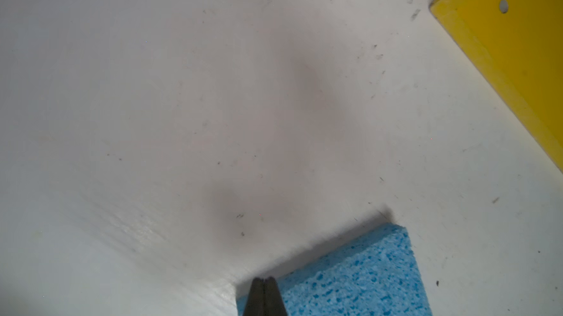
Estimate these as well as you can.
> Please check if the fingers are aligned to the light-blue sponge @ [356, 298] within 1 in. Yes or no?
No
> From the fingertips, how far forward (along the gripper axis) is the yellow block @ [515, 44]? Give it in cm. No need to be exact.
13 cm
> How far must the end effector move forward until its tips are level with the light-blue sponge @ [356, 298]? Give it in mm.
25 mm
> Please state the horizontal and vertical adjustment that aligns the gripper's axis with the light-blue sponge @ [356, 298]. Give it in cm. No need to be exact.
Right by 6 cm, then down by 5 cm
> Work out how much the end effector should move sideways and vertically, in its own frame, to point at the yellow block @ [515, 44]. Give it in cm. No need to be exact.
Right by 20 cm, then up by 9 cm
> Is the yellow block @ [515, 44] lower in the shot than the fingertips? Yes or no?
No
